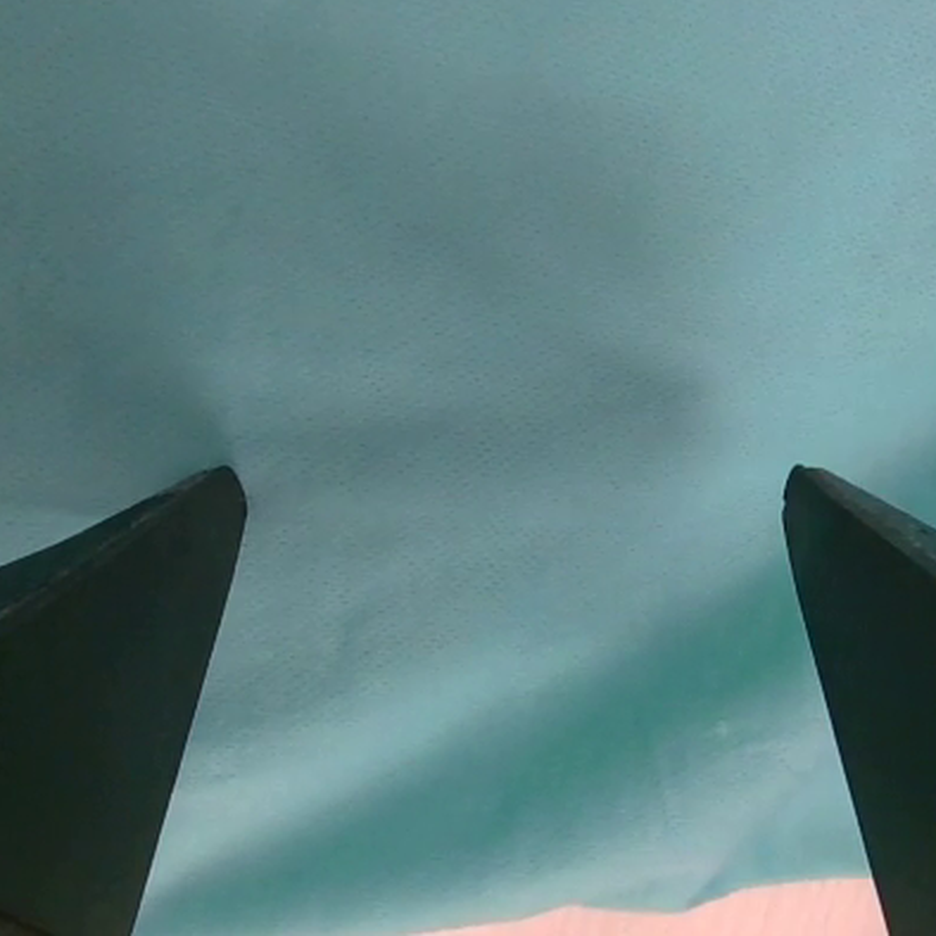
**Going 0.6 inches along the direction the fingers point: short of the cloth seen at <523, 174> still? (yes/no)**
yes

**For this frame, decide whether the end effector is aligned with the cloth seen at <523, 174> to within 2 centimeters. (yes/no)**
no

